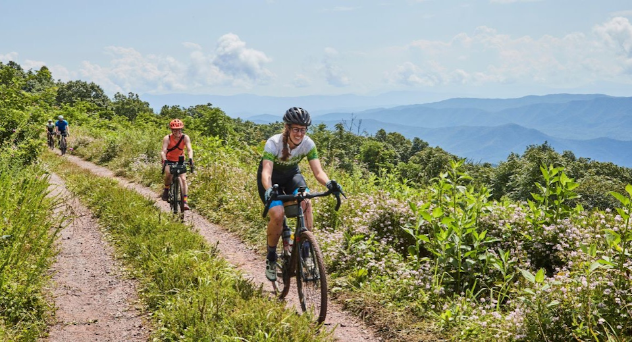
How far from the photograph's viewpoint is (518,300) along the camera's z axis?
4.75 meters

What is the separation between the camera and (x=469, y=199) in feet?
19.1

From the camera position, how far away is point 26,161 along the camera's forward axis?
920 centimetres

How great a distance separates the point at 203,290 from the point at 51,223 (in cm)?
337

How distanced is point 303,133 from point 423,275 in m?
2.49

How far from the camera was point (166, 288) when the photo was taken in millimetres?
5539

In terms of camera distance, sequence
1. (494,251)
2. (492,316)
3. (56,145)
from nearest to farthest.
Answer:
(492,316) < (494,251) < (56,145)

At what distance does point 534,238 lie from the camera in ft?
18.1

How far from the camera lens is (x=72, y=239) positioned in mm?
8062

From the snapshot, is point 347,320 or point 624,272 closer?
point 624,272

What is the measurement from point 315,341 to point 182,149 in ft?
21.6

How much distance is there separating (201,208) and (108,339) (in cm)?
648

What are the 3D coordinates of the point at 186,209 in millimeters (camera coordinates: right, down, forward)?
(-2990, 883, 9664)

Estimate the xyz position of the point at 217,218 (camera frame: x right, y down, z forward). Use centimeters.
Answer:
(-239, 115, 1017)

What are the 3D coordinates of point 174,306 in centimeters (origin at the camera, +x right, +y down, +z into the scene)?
(-169, 163, 502)

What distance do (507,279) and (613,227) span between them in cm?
137

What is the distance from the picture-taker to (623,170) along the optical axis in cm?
7106

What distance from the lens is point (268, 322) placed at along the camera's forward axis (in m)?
4.59

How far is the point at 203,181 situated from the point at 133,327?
7651 mm

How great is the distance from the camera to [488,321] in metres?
4.47

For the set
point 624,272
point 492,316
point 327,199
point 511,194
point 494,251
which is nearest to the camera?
point 624,272

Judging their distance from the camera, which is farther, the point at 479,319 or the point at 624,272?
the point at 479,319

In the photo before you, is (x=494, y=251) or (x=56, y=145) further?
(x=56, y=145)
